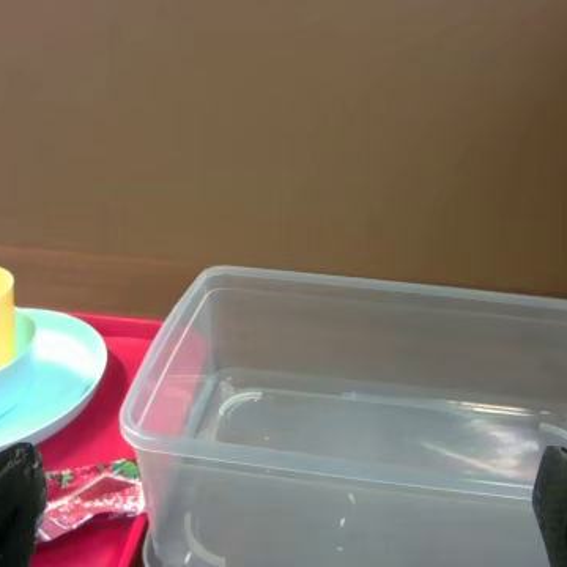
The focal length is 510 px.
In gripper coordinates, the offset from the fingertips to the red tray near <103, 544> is 10.0 cm left, 16.8 cm down and 11.5 cm forward.
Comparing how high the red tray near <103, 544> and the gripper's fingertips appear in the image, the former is lower.
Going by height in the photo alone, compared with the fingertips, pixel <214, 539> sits lower.
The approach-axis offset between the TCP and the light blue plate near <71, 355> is 27.9 cm.
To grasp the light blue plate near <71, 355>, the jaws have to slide left.
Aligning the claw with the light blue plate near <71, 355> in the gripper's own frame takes 18.0 cm left and 15.6 cm down.
